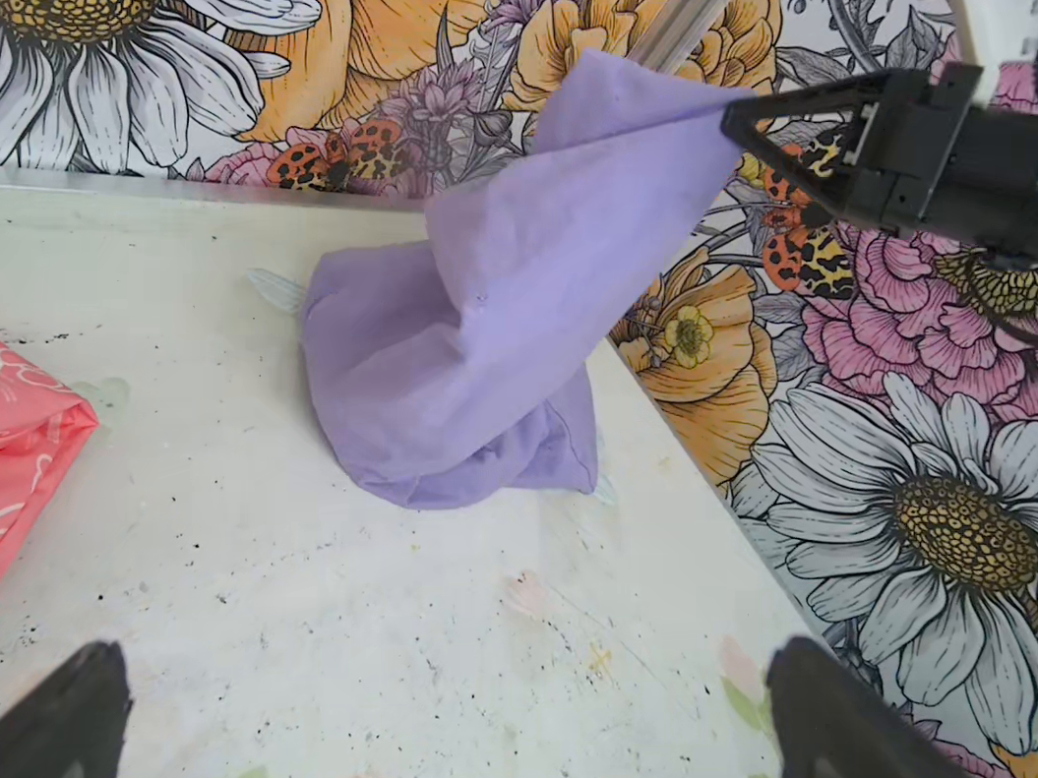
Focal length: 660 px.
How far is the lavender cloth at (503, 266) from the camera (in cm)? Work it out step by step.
Actual size ~ 29.6 cm
Edge pixels: (399, 502), (598, 52)
Apparent size = sqrt((598 - 399)**2 + (502 - 52)**2) = 492 px
Depth = focal length * actual size / apparent size = 660 * 29.6 / 492 = 39.7 cm
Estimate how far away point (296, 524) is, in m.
0.403
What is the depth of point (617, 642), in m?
0.469
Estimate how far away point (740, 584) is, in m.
0.580
